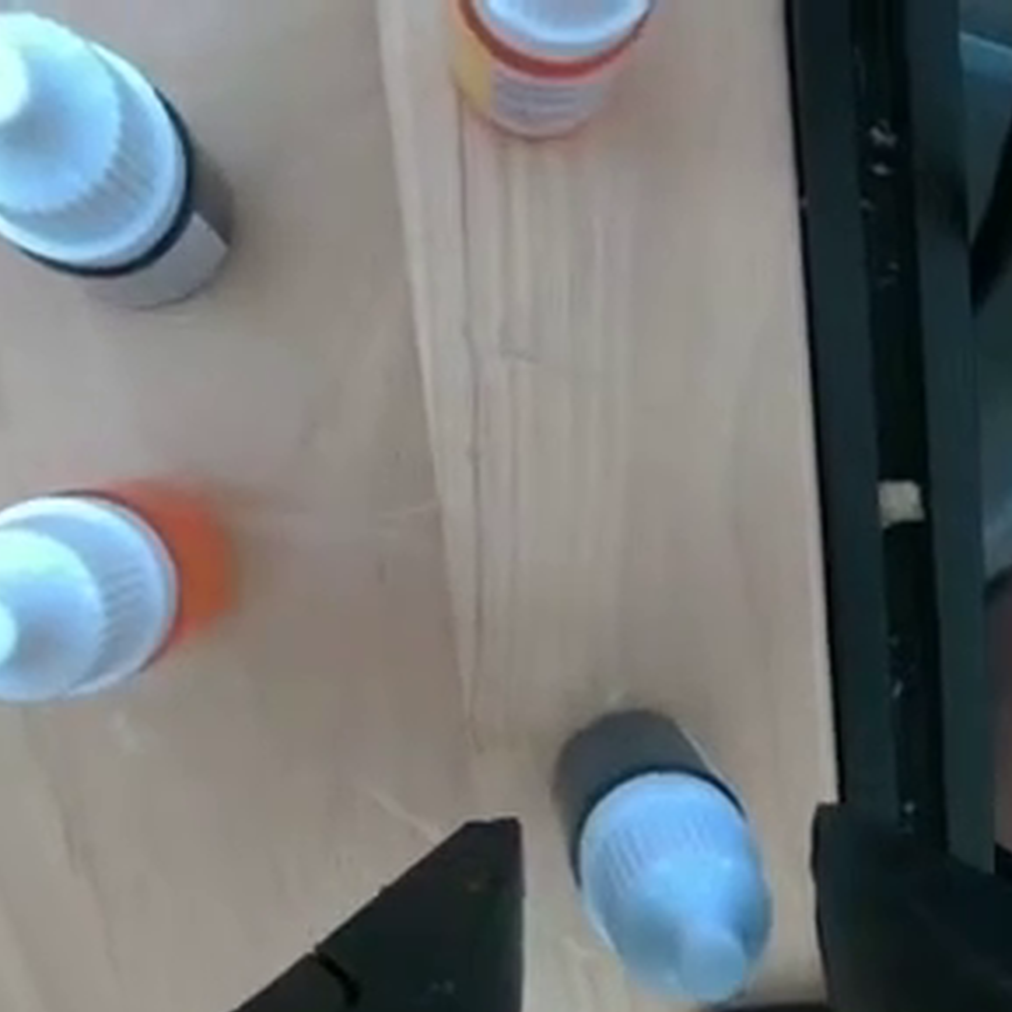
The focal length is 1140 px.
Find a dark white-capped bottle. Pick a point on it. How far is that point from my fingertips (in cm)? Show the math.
Where the fingertips would meet: at (661, 842), depth ≈ 11.0 cm
Dark white-capped bottle: at (61, 138), depth ≈ 8.2 cm
Forward = object depth - fingertip depth = 8.2 - 11.0 = -2.8 cm
Right of the fingertips ≈ -4.6 cm
Down from the fingertips ≈ -5.6 cm
Distance = √(forward² + right² + down²) = √((-2.8)² + (-4.6)² + (-5.6)²) = 7.8 cm
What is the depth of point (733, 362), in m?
0.125
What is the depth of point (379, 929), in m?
0.079
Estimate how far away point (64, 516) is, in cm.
9.6
